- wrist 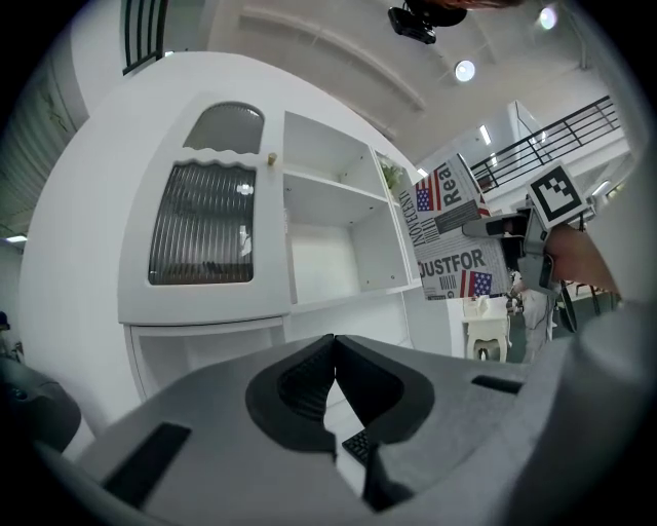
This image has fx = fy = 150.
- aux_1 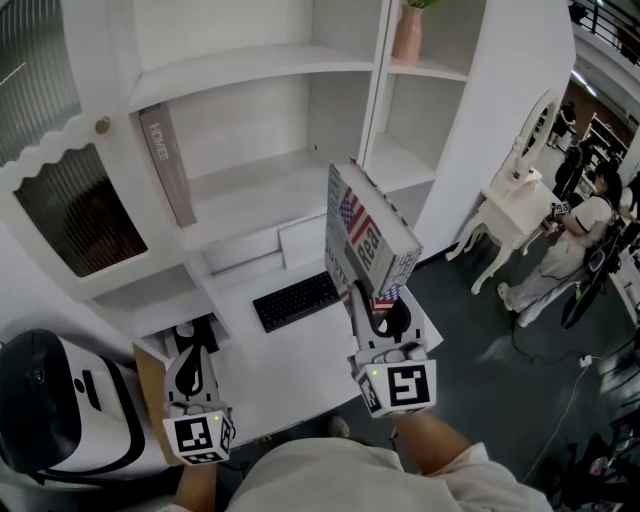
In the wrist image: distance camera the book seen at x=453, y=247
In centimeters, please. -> 24.2 centimeters
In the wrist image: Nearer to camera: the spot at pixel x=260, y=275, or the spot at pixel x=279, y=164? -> the spot at pixel x=260, y=275
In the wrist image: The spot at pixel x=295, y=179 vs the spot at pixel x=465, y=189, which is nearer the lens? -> the spot at pixel x=465, y=189
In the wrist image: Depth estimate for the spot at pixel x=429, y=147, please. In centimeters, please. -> 329.1 centimeters
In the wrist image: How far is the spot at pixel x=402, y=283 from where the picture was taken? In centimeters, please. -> 48.9 centimeters
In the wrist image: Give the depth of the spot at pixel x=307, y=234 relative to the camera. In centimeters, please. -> 60.2 centimeters
